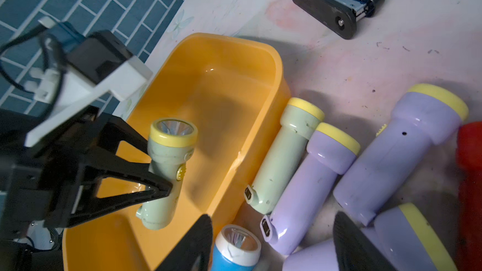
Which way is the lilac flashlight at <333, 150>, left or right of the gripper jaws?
right
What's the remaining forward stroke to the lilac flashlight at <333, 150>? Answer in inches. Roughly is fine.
around 3 in
